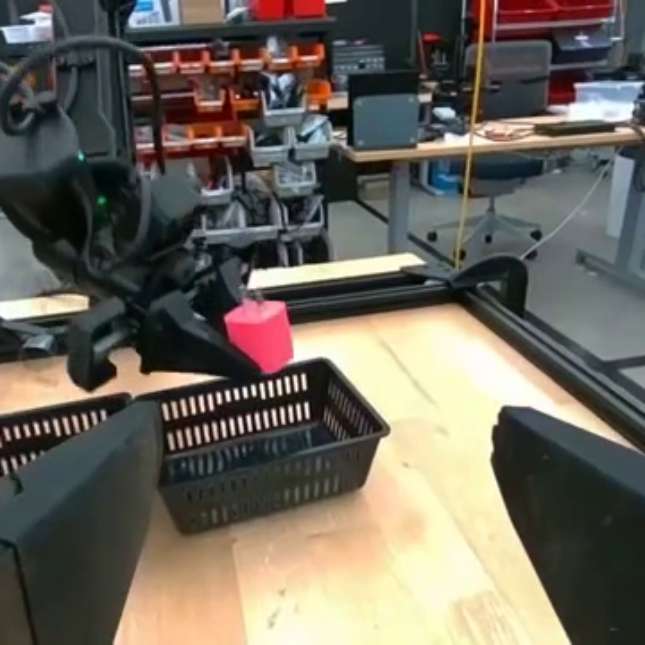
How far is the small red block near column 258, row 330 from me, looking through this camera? Close to 14.4 in.
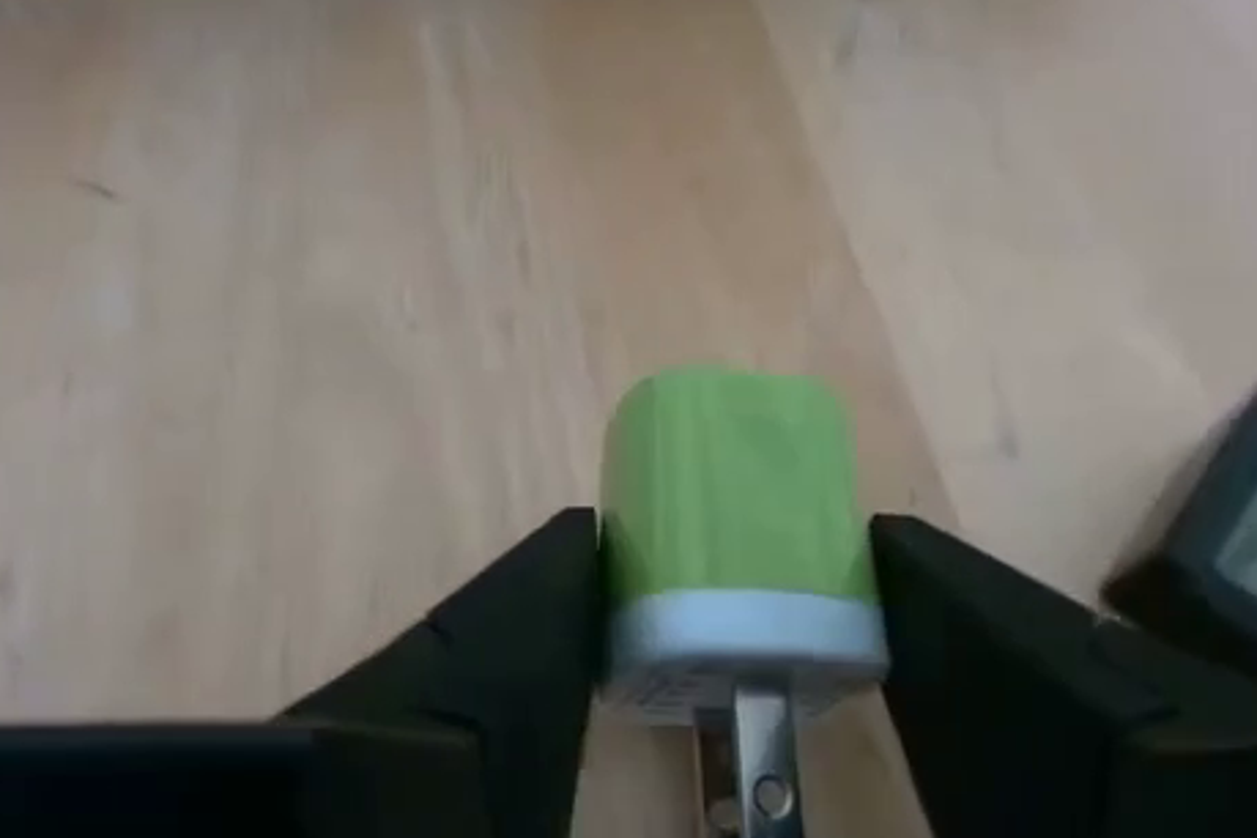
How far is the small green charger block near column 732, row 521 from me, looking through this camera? Close to 3.6 in.
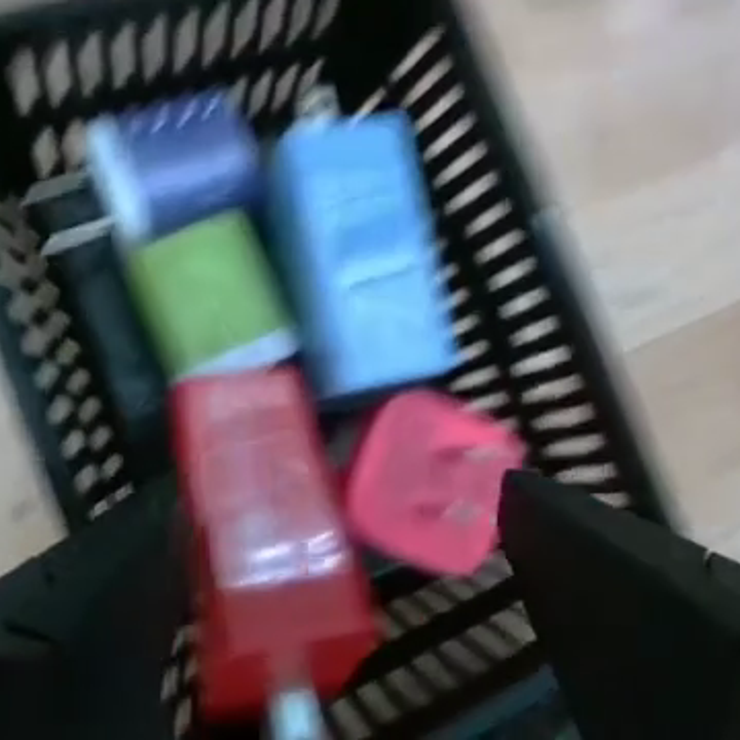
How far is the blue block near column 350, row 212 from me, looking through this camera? Close to 5.5 in.
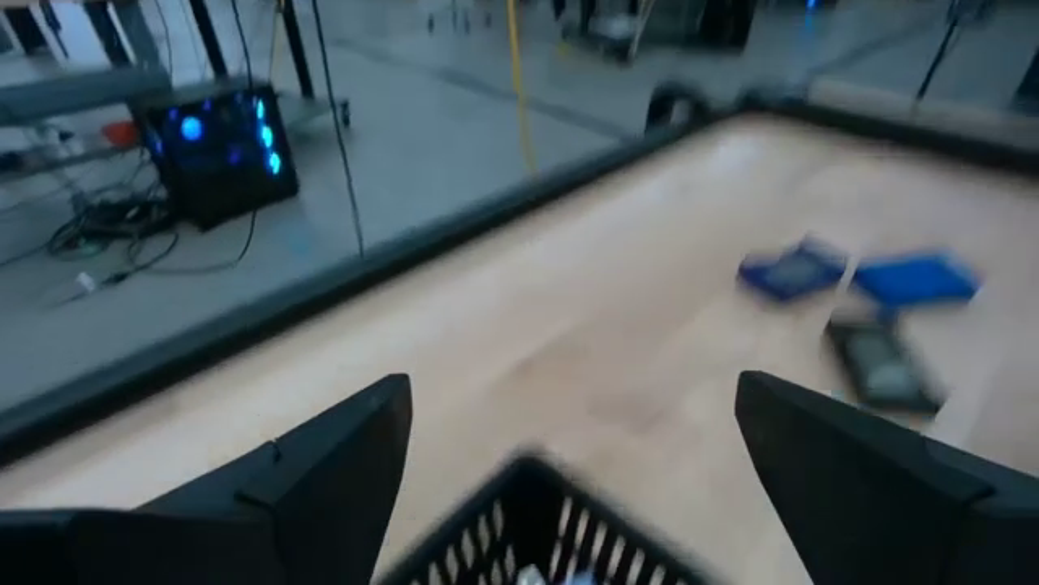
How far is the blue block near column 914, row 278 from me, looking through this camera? Close to 12.7 in.
